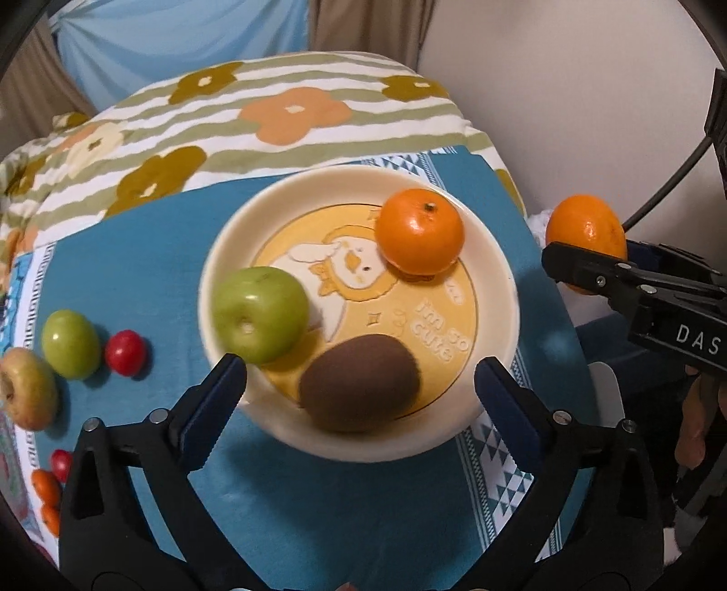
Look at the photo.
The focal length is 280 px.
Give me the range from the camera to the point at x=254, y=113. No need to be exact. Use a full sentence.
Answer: The point at x=254, y=113 lies at roughly 586mm from the camera.
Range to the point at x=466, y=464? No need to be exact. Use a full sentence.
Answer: In camera coordinates, the point at x=466, y=464 has a depth of 142mm.
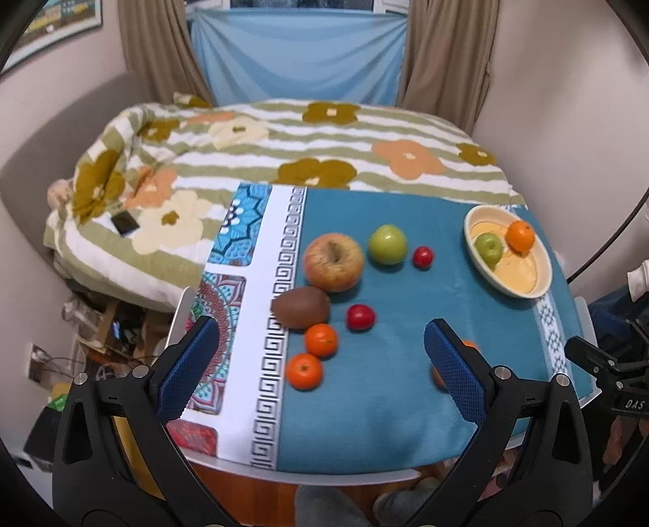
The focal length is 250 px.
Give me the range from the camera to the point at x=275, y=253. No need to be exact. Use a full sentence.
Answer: The point at x=275, y=253 lies at roughly 344mm from the camera.
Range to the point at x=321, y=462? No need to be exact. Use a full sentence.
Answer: In camera coordinates, the point at x=321, y=462 has a depth of 182mm.
